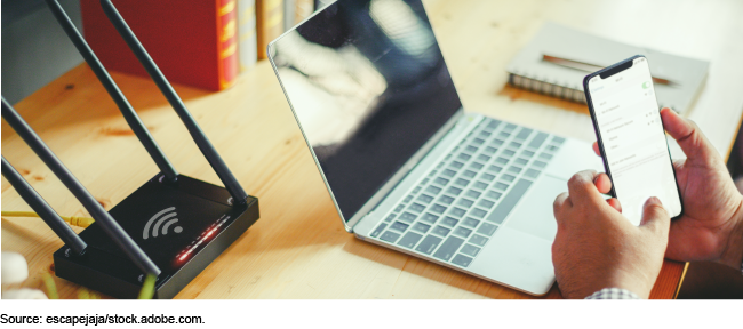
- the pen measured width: 0.008 m
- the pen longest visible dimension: 0.157 m
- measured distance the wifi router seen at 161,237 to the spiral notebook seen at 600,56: 0.581 m
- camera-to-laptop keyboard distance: 0.827 m
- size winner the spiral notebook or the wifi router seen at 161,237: the spiral notebook
